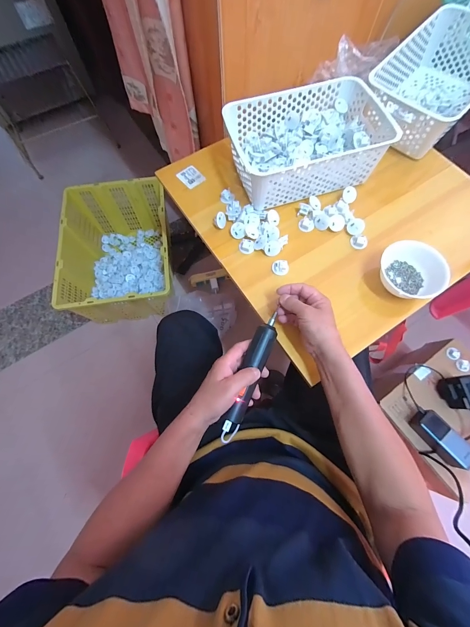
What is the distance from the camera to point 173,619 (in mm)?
199

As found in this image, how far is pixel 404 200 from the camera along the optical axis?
0.58 meters

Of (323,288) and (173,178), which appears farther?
(173,178)

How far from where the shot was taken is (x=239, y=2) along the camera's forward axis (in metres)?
0.47

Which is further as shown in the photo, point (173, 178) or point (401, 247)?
point (173, 178)

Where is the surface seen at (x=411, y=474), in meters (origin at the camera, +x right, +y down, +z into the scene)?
(0.221, 0.202, 0.327)

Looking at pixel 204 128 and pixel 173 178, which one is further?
pixel 204 128

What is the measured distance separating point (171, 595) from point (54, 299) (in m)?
0.80

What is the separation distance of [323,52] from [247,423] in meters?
0.90

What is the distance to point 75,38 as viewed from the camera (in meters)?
1.26

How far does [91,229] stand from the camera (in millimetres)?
1071

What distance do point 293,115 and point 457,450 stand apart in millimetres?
848

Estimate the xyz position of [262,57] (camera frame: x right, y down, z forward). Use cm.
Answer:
(6.0, -55.9, 56.9)

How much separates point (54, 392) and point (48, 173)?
1.08 m

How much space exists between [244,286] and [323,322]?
18.1cm

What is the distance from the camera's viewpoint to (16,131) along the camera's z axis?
1366 millimetres

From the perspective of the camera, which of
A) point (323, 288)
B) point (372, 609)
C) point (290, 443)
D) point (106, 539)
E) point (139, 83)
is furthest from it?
point (139, 83)

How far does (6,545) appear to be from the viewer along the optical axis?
79.9cm

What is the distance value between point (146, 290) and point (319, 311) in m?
0.71

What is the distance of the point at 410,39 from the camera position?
1.919ft

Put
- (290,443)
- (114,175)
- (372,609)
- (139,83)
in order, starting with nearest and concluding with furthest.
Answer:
(372,609), (290,443), (139,83), (114,175)

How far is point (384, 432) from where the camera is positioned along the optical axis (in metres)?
0.35

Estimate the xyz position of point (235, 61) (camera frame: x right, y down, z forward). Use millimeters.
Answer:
(2, -528, 547)
